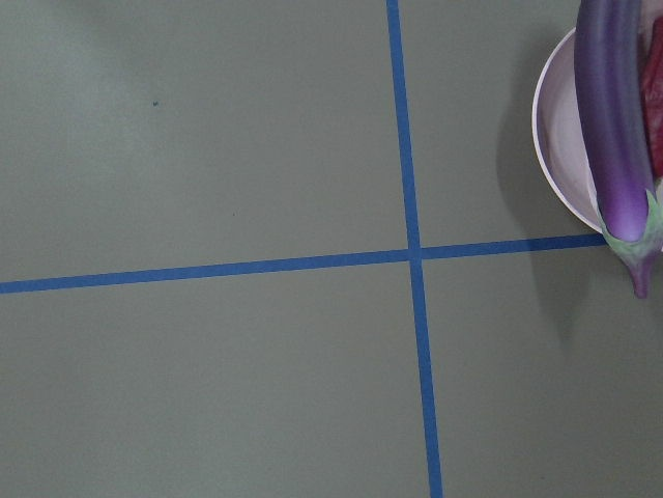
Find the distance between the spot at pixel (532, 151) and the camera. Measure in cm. Approx. 40.0 cm
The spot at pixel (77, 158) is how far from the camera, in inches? Approx. 17.2 in
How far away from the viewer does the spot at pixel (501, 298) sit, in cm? Approx. 39.3 cm
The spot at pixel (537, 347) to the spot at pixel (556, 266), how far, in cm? Approx. 6.7 cm
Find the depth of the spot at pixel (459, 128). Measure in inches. Approx. 16.0 in
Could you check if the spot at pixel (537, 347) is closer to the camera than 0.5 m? Yes
